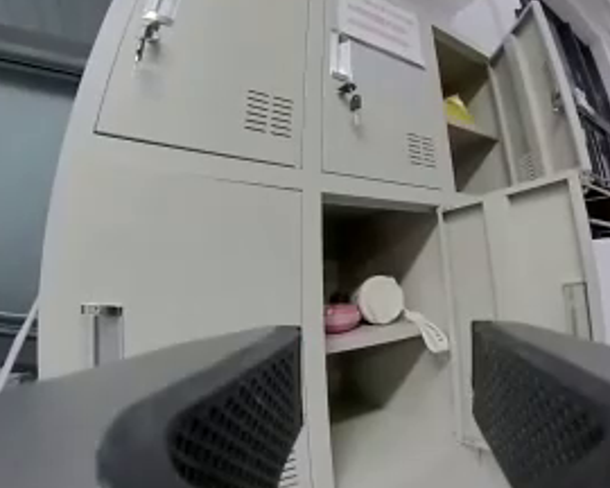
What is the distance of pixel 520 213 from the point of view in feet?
1.466

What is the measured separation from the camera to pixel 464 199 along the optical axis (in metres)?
0.607

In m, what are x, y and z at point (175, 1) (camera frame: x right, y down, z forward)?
(-0.200, -0.323, 0.399)

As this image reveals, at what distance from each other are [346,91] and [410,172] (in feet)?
0.587

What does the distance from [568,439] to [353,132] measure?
0.501m

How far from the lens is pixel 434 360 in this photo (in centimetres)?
61.9

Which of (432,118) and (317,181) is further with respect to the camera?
(432,118)

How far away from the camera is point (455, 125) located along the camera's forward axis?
716mm

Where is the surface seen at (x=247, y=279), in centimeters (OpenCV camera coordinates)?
(-6.8, 4.2, 42.2)

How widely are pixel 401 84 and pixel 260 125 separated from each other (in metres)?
0.305

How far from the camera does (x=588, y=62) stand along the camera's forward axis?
145.04 inches

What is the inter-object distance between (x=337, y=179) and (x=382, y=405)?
0.549 meters

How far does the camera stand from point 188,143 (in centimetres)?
40.3

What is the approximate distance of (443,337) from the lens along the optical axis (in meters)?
0.568

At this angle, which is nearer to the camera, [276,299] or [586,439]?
[586,439]

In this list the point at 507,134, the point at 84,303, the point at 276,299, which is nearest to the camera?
the point at 84,303

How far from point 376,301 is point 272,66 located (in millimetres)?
442

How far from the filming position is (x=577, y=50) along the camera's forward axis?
3402 millimetres

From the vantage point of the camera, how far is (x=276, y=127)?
1.499 ft

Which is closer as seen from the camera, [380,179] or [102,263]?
[102,263]

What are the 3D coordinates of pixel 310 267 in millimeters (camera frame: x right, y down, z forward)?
(7, 31, 460)

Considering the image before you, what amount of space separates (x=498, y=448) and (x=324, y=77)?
51.9 cm

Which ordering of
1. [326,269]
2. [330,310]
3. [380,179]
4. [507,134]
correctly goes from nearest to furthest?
1. [380,179]
2. [330,310]
3. [507,134]
4. [326,269]
